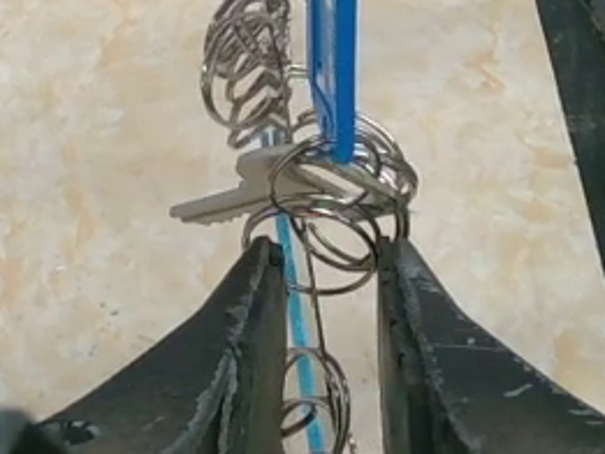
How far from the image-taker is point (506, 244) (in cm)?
41.4

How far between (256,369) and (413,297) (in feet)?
0.091

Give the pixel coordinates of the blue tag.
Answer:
(337, 28)

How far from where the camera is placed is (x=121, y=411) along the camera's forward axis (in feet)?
0.270

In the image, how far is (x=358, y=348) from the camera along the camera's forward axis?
0.385 meters

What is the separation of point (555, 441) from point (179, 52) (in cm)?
47.9

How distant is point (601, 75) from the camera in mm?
509

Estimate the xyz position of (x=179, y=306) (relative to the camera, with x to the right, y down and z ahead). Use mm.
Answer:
(-54, 34, 404)

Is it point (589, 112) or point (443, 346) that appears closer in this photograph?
point (443, 346)

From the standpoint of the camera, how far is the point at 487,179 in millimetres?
442

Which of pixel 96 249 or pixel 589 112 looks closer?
pixel 96 249

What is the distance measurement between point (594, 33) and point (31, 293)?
0.354 metres

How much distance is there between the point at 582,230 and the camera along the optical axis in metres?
0.416

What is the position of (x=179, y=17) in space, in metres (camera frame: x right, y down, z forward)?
(-0.075, -0.129, 0.550)

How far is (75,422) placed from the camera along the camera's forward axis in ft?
0.255

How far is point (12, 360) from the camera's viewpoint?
39.2 centimetres

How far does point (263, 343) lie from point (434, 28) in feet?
1.460
